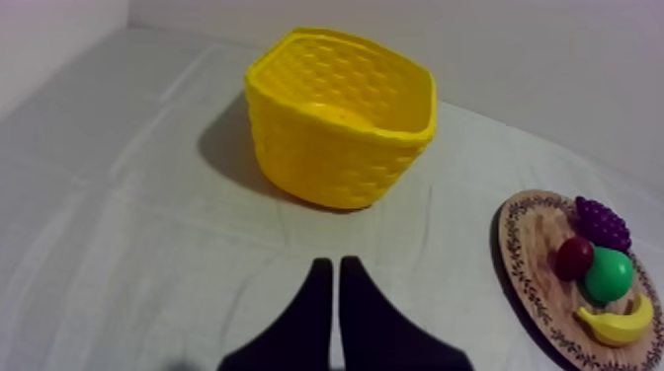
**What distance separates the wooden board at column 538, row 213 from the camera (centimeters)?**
49.1 cm

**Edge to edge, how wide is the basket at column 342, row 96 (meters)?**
0.176 m

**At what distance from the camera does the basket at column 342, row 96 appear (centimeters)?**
54.1 cm

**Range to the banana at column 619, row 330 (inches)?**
12.8 in

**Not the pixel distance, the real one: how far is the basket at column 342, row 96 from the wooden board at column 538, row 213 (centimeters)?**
33.1 cm

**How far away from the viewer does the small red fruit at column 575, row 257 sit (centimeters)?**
39.4 cm

